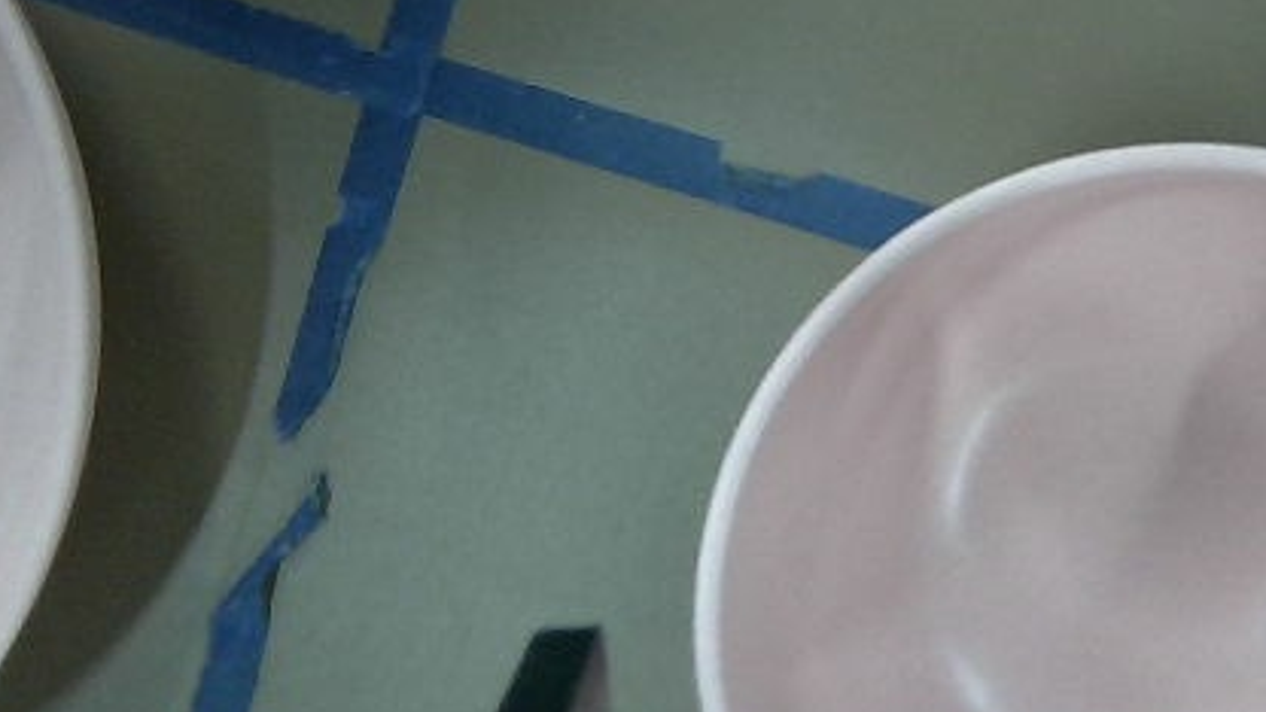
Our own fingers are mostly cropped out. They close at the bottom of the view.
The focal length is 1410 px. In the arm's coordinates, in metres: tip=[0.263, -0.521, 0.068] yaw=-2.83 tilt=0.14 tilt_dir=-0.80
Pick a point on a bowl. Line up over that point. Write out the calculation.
Bowl: pixel (1145, 409)
Where the gripper would land: (947, 532)
Gap right in the picture ≈ 0.032 m
Gap up in the picture ≈ 0.020 m
Picture right, in the arm's axes = (cos(yaw), sin(yaw)) = (cos(-2.83), sin(-2.83)) = (-0.952, -0.307)
Picture up, in the arm's axes = (-sin(yaw), cos(yaw)) = (0.307, -0.952)
Move = gap right · picture right + gap up · picture up = 0.032 · (-0.952, -0.307) + 0.020 · (0.307, -0.952) = (-0.024, -0.029) m
New position = tip + move = (0.263, -0.521) + (-0.024, -0.029) = (0.239, -0.550) m
Length of the move = √((-0.024)² + (-0.029)²) = 0.038 m
Lined up before the move (within 0.02 m)? 0.038 ≥ 0.02, so no
